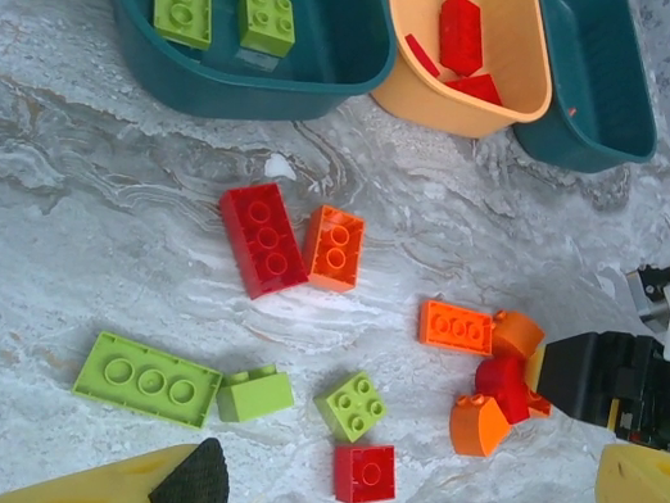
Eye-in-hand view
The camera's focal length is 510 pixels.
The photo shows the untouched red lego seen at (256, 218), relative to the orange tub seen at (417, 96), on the left.
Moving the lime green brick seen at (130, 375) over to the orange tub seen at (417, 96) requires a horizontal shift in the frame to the right.
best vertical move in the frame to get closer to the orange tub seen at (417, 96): up
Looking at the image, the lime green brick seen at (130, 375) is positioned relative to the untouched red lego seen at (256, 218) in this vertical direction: down.
